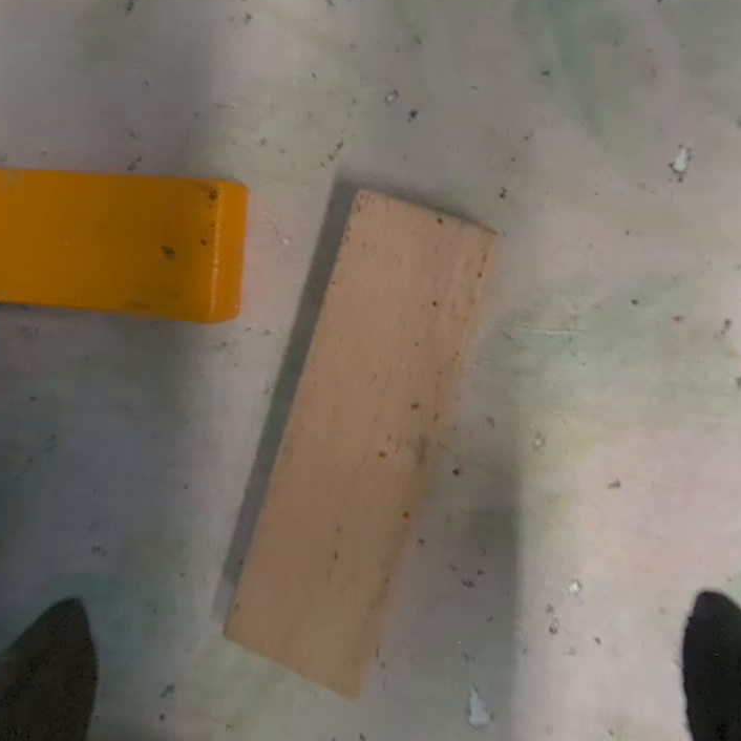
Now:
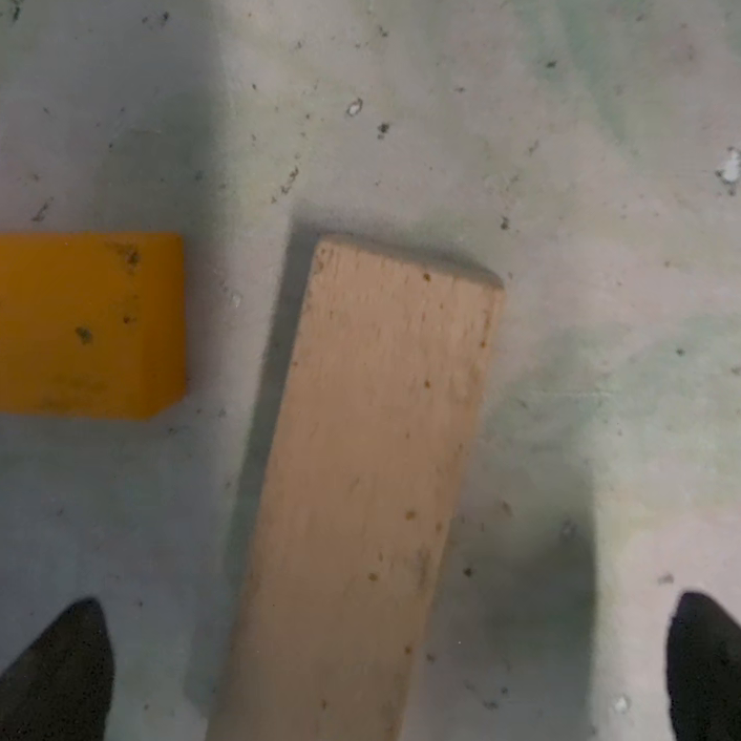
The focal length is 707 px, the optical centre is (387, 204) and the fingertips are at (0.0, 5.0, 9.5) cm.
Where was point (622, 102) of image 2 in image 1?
[599, 105]
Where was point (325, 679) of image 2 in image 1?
[338, 536]
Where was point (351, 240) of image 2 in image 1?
[382, 192]
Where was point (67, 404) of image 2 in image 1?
[150, 306]
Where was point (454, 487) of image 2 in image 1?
[450, 389]
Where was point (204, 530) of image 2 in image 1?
[243, 427]
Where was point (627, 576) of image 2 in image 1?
[584, 481]
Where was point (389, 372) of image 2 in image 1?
[406, 292]
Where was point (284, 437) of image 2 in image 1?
[320, 341]
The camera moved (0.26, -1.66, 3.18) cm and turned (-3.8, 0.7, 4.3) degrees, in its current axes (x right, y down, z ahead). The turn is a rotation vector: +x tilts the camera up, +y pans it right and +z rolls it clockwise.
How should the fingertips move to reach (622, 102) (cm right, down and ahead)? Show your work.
In image 1: (599, 105)
Lens distortion: small
With the camera's turn undone = (599, 105) rotated by (3.8, -0.7, -4.3) degrees = (582, 42)
Shift in y = 42 - 102 = -60 px
Pixels from centre = 42 - 204 = -162 px
Depth = (focal length * move down - pixels from centre * move ahead) / shift = (707 * (-1.66) - (-162) * 3.18) / (-60) = (-1173.62 - (-515.16)) / (-60) = -658.46 / (-60) = 11.0 cm
Right of the camera = (x - centre x) * depth / focal length = (622 - 387) * 11.0 / 707 = 3.7 cm
Down from the camera = (y - centre y) * depth / focal length = (102 - 204) * 11.0 / 707 = -1.6 cm
Offset = (right, down, depth) - fingertips = (3.7, -1.6, 11.0) - (0.0, 5.0, 9.5) = (3.7, -6.6, 1.5) cm
If I closed now, would that point be between the fingertips? no
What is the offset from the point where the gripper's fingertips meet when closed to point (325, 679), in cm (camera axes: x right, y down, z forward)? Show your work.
In image 1: (338, 536)
Lens distortion: small
With the camera's turn undone = (338, 536) rotated by (3.8, -0.7, -4.3) degrees = (353, 484)
Shift in y = 484 - 679 = -195 px
Pixels from centre = 484 - 204 = 280 px
Depth = (focal length * move down - pixels from centre * move ahead) / shift = (707 * (-1.66) - 280 * 3.18) / (-195) = (-1173.62 - 890.4) / (-195) = -2064.02 / (-195) = 10.6 cm
Right of the camera: about -0.9 cm
Down from the camera: about 6.6 cm
Offset = (right, down, depth) - fingertips = (-0.9, 6.6, 10.6) - (0.0, 5.0, 9.5) = (-0.9, 1.6, 1.1) cm
If I closed now, would that point be between the fingertips? no
